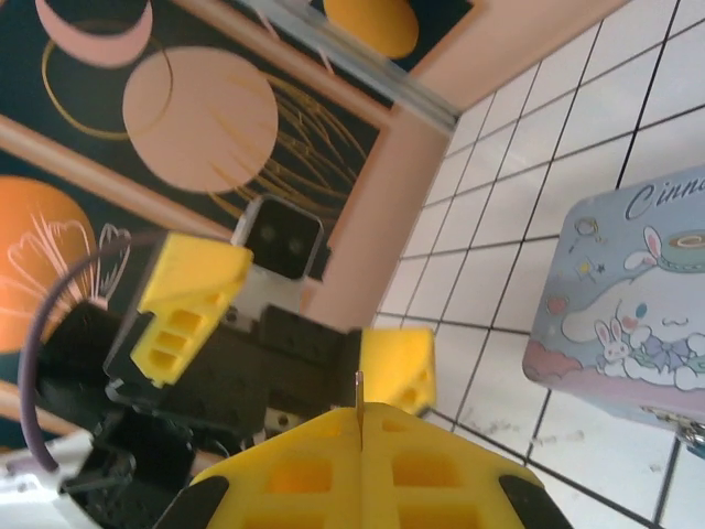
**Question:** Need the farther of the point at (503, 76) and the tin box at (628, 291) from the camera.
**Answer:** the point at (503, 76)

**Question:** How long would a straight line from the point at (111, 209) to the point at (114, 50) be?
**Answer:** 26.0 centimeters

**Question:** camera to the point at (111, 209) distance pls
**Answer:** 68.8 centimeters

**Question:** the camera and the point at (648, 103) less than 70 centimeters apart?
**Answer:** yes

